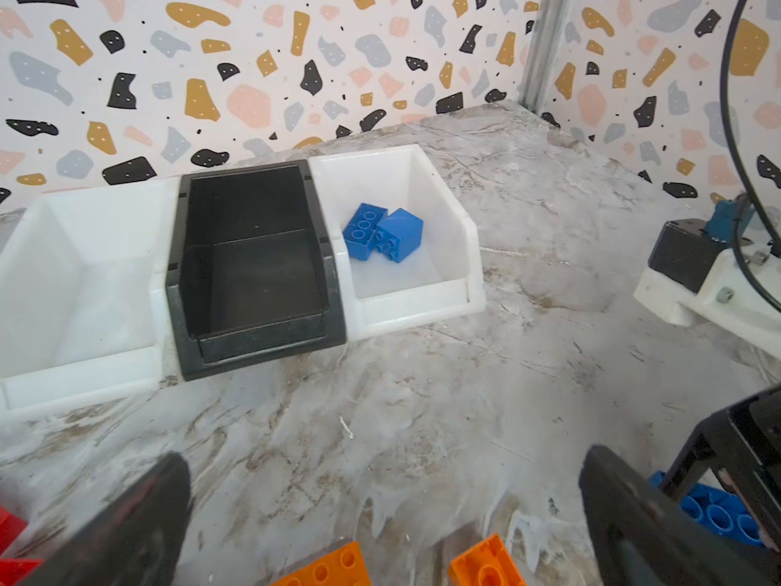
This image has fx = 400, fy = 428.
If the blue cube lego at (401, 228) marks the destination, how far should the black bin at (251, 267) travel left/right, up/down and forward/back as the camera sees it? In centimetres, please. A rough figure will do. Right by 15cm; up by 4cm; back by 1cm
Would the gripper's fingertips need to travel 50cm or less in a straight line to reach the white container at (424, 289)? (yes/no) Yes
